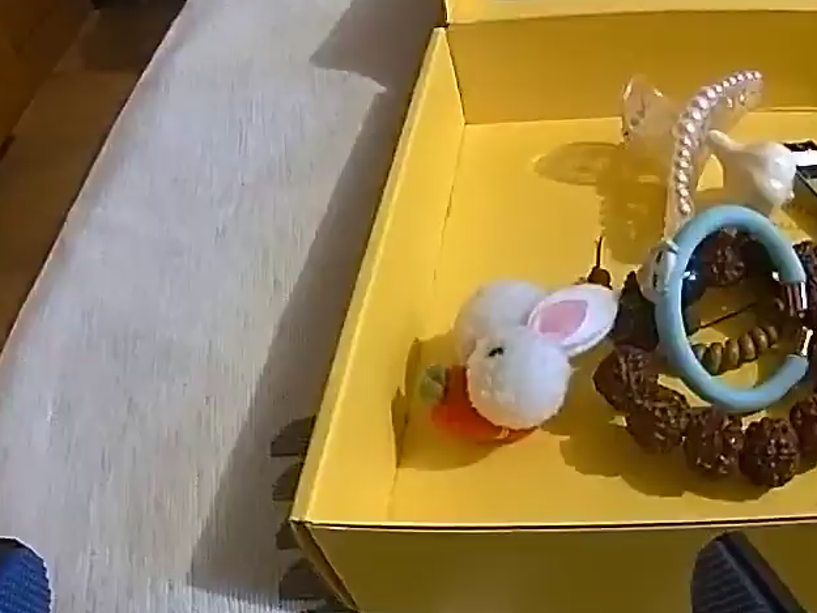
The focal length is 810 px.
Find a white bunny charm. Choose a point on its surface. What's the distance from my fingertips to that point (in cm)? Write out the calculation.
Where the fingertips would meet: at (354, 526), depth ~ 13.1 cm
White bunny charm: at (520, 333), depth ~ 23.1 cm
Forward = object depth - fingertip depth = 23.1 - 13.1 = 10.0 cm
Right of the fingertips ~ 4.8 cm
Down from the fingertips ~ -2.9 cm
Total distance = sqrt(forward**2 + right**2 + down**2) = sqrt(10.0**2 + 4.8**2 + (-2.9)**2) = 11.5 cm
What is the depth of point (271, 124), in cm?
39.9
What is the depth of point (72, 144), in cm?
126.3
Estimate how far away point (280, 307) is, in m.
0.311
